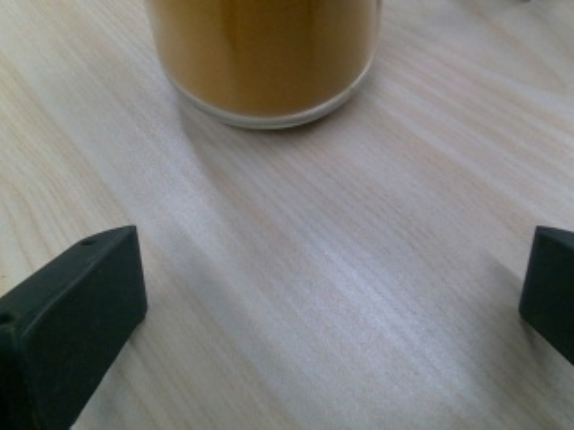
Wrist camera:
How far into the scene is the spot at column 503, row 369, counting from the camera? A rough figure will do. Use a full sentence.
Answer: The depth at the spot at column 503, row 369 is 120 mm.
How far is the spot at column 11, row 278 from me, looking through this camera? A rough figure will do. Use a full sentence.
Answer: The estimated depth of the spot at column 11, row 278 from the camera is 134 mm.
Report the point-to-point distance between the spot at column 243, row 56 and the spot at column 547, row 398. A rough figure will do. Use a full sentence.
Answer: In the real scene, the spot at column 243, row 56 and the spot at column 547, row 398 are separated by 144 mm, point to point.
